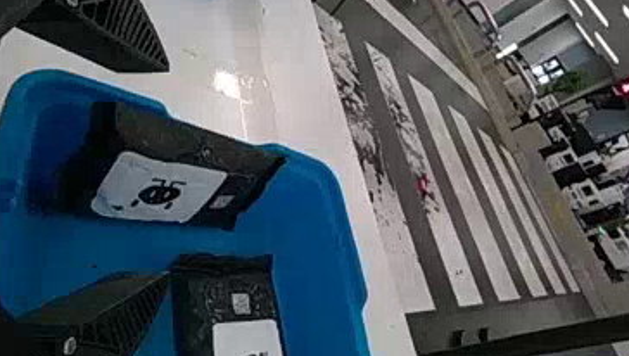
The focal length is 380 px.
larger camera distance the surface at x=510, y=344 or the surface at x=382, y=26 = The surface at x=382, y=26.
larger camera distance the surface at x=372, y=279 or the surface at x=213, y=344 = The surface at x=372, y=279.
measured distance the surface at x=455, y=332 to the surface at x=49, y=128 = 2.32 metres.
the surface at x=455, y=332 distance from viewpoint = 2.13 metres.
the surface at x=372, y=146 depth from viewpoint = 2.43 metres.
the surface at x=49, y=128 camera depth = 0.19 metres.
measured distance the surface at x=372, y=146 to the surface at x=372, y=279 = 2.04 metres.
